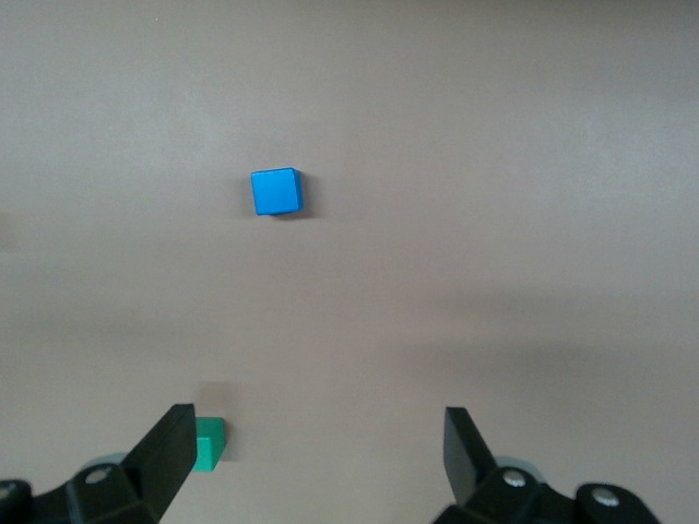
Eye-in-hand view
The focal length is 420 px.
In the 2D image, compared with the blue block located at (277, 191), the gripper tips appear lower.
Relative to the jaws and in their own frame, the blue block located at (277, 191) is 7.0 cm left, 10.4 cm up and 33.0 cm forward.
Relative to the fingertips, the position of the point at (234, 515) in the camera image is lower.
